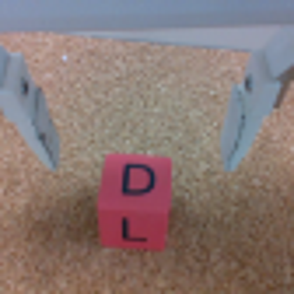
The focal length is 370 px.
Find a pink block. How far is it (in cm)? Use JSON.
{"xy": [134, 197], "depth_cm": 16.9}
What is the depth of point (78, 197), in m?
0.212
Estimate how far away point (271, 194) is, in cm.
21.8
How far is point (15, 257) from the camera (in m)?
0.187
